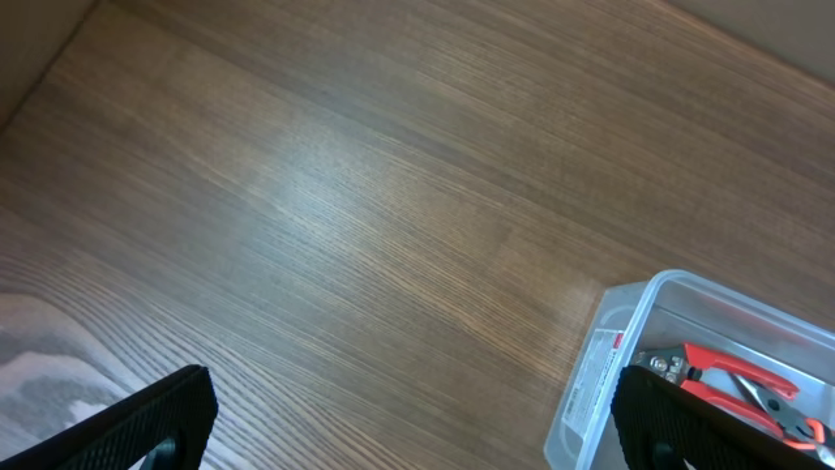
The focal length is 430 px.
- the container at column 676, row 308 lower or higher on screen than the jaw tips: higher
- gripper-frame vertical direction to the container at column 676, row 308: down
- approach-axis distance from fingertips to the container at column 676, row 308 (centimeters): 23.6
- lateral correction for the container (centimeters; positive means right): 22.9
